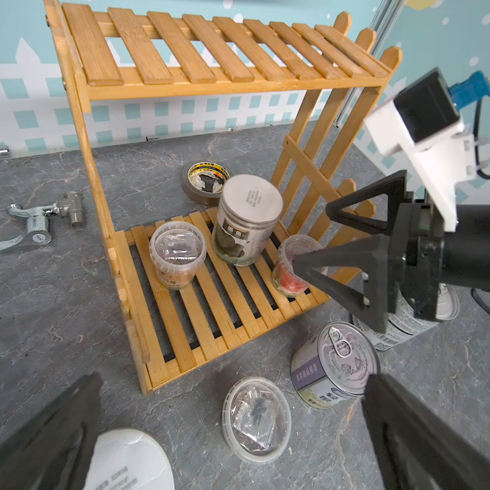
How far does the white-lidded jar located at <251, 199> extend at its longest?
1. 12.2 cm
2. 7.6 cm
1
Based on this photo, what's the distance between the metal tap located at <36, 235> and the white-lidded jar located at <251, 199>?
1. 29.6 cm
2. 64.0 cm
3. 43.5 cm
1
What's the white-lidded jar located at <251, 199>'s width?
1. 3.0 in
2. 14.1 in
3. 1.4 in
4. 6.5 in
1
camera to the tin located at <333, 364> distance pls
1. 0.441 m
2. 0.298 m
2
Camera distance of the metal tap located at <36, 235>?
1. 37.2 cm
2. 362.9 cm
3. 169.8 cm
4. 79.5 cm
1
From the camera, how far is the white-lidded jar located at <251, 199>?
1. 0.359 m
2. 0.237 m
1
